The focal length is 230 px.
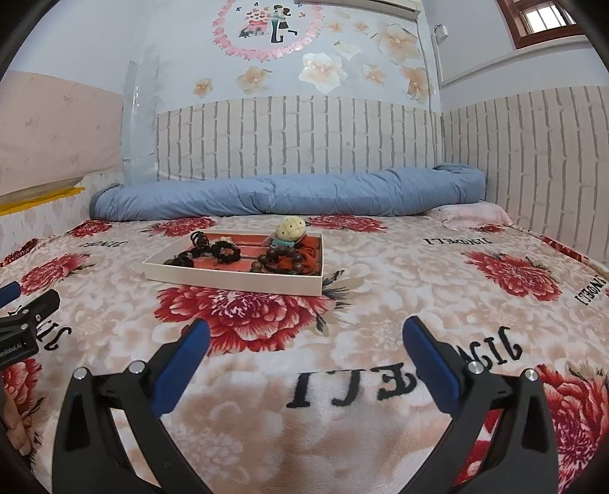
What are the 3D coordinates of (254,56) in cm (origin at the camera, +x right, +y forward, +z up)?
(-30.6, 103.3, 116.2)

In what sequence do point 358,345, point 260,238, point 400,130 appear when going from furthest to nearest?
point 400,130 > point 260,238 > point 358,345

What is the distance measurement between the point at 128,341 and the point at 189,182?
95.5 centimetres

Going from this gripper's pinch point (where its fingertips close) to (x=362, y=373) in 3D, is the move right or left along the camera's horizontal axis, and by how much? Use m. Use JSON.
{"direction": "right", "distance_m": 0.053}

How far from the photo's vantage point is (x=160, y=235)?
0.64 metres

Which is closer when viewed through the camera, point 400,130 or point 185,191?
point 185,191

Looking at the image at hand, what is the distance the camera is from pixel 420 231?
71.9 centimetres

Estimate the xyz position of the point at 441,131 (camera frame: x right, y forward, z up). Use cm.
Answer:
(90.3, 121.8, 78.4)

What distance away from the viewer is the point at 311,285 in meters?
0.34

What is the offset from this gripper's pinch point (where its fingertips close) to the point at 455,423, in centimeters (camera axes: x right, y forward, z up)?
(4.1, -8.8, -1.2)

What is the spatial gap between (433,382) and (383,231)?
655mm

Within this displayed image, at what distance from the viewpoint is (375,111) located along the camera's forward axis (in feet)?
3.89

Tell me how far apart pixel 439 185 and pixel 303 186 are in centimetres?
58.6

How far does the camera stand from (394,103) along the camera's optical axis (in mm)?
1166

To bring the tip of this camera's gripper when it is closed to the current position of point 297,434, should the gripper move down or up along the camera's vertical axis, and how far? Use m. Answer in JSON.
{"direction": "down", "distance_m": 0.104}

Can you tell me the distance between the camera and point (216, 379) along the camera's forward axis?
0.19 metres

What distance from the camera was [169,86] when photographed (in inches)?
40.99

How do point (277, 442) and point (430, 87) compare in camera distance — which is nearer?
point (277, 442)

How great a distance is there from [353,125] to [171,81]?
1209 mm

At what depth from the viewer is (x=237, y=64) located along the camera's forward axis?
1.04 meters

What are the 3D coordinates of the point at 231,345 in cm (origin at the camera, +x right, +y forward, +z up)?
(-8.4, 24.1, -10.9)

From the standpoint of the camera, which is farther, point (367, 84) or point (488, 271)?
point (367, 84)

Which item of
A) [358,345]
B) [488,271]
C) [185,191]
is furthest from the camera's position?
[185,191]

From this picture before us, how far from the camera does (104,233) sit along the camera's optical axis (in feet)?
2.32

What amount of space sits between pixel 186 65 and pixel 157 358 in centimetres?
168.9

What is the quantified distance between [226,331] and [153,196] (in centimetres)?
90.7

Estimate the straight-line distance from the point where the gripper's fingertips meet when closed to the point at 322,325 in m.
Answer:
0.17
